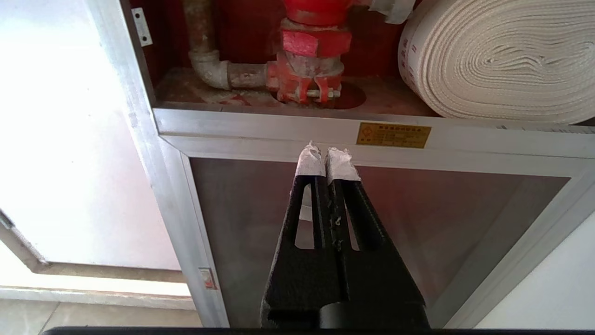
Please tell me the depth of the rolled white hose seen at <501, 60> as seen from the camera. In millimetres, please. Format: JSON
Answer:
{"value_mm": 366}
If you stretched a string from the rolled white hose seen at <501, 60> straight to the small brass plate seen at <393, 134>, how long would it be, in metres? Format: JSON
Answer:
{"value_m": 0.154}
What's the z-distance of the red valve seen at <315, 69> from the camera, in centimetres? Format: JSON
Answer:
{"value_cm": 38.9}
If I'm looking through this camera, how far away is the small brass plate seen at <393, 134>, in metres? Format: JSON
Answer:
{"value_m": 0.389}
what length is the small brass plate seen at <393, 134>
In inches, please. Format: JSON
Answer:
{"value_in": 3.5}
